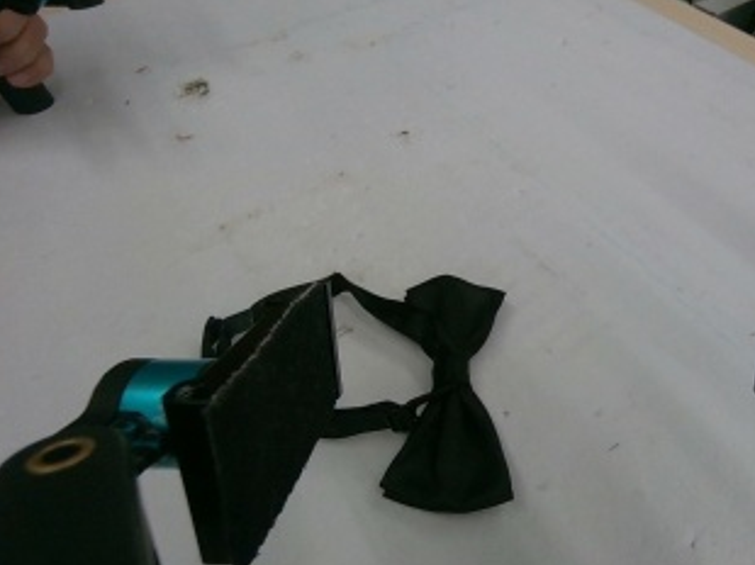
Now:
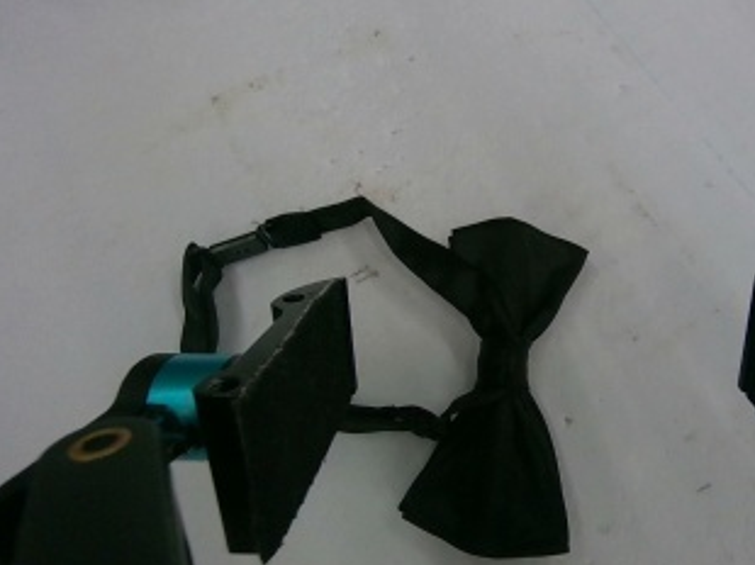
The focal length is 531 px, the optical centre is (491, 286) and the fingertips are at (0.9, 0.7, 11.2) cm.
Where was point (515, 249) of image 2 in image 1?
[452, 296]
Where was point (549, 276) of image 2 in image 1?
[479, 310]
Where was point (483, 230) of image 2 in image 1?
[428, 286]
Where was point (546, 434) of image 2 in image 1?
[488, 418]
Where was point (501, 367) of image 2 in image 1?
[448, 370]
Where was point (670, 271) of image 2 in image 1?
[569, 303]
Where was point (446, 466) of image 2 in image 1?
[415, 448]
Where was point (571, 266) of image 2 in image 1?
[494, 303]
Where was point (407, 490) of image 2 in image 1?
[385, 471]
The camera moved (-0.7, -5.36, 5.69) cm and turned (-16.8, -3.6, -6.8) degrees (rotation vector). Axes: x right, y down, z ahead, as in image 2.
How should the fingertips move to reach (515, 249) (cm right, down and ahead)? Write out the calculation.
In image 1: (452, 296)
Lens distortion: small
Without the rotation = (452, 296) rotated by (16.8, 3.6, 6.8) degrees = (493, 134)
Shift in y = 134 − 249 = -115 px
Pixels from centre = 134 − 286 = -152 px
Depth = (focal length × move down − pixels from centre × move ahead) ÷ shift = (531 × (-5.36) − (-152) × 5.69) ÷ (-115) = (-2846.16 − (-864.88)) ÷ (-115) = -1981.28 ÷ (-115) = 17.2 cm
Right of the camera = (x − centre x) × depth ÷ focal length = (515 − 491) × 17.2 ÷ 531 = 0.8 cm
Down from the camera = (y − centre y) × depth ÷ focal length = (249 − 286) × 17.2 ÷ 531 = -1.2 cm
Offset = (right, down, depth) − fingertips = (0.8, -1.2, 17.2) − (0.9, 0.7, 11.2) = (-0.1, -1.9, 6.0) cm
Between the fingers? no
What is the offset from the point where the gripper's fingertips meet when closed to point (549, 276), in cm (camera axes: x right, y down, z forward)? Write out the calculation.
In image 1: (479, 310)
Lens distortion: small
Without the rotation = (479, 310) rotated by (16.8, 3.6, 6.8) degrees = (519, 152)
Shift in y = 152 − 276 = -124 px
Pixels from centre = 152 − 286 = -134 px
Depth = (focal length × move down − pixels from centre × move ahead) ÷ shift = (531 × (-5.36) − (-134) × 5.69) ÷ (-124) = (-2846.16 − (-762.46)) ÷ (-124) = -2083.7 ÷ (-124) = 16.8 cm
Right of the camera = (x − centre x) × depth ÷ focal length = (549 − 491) × 16.8 ÷ 531 = 1.8 cm
Down from the camera = (y − centre y) × depth ÷ focal length = (276 − 286) × 16.8 ÷ 531 = -0.3 cm
Offset = (right, down, depth) − fingertips = (1.8, -0.3, 16.8) − (0.9, 0.7, 11.2) = (0.9, -1.0, 5.6) cm
Between the fingers? no
